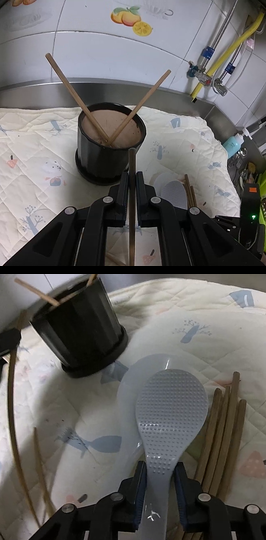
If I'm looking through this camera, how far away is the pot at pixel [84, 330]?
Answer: Approx. 16.6 cm.
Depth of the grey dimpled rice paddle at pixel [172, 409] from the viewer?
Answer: Approx. 13.0 cm.
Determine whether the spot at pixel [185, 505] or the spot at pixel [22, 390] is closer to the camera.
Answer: The spot at pixel [185, 505].
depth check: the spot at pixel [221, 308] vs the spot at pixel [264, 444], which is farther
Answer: The spot at pixel [221, 308].
